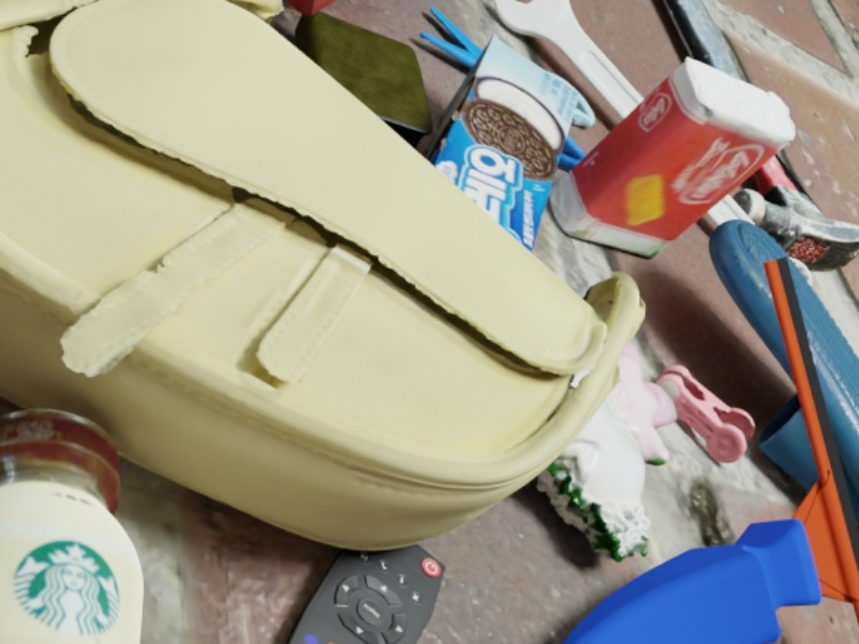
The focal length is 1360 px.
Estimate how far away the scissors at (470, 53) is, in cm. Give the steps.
Opposite edges: (425, 11), (585, 151)
Real size parallel to the image plane ≈ 12.2 cm
Size in pixels = sqrt((585 - 425)^2 + (151 - 11)^2) = 213 px
Distance = focal length * real size / size in pixels = 1360 * 12.2 / 213 = 77.9 cm
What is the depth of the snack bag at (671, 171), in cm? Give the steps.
Opposite edges: (590, 243), (752, 85)
Real size parallel to the image plane ≈ 11.9 cm
Size in pixels = sqrt((752 - 590)^2 + (243 - 85)^2) = 226 px
Distance = focal length * real size / size in pixels = 1360 * 11.9 / 226 = 71.6 cm
